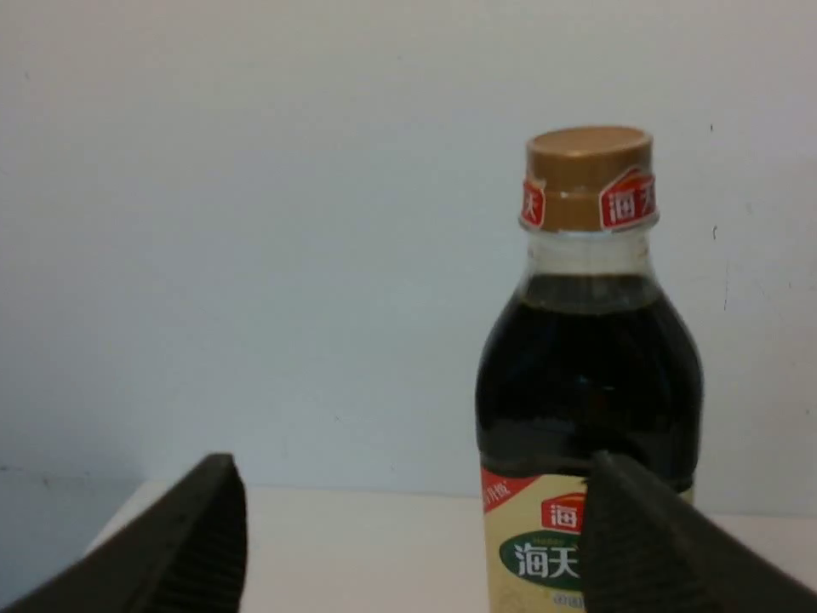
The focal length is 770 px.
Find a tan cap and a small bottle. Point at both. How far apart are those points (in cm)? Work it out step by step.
Tan cap: at (588, 186), depth ≈ 19.1 cm
Small bottle: at (588, 375), depth ≈ 20.8 cm
Offset in the image plane ≈ 4.9 cm
Depth offset = 20.8 − 19.1 = 1.7 cm
Straight-line distance = √(offset in the image plane² + depth offset²) = √(4.9² + 1.7²) = 5.2 cm
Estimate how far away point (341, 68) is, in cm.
36.8
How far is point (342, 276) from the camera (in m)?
0.416
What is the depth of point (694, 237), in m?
0.367
